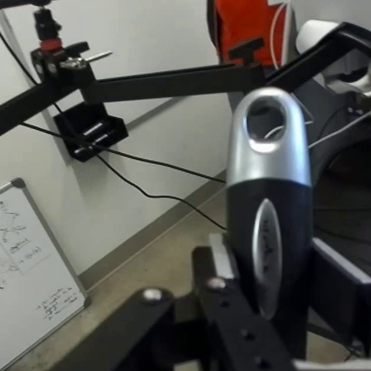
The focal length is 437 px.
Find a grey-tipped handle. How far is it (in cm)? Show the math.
Location: (241, 220)
Endpoints: (226, 203), (312, 203)
Apparent span = 312 - 226 = 86 px
Actual span ≈ 3.0 cm
Distance = focal length * actual span / apparent span = 437 * 3.0 / 86 = 15.2 cm
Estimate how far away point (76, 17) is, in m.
1.604
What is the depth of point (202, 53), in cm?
207.1
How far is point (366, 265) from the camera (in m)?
0.482
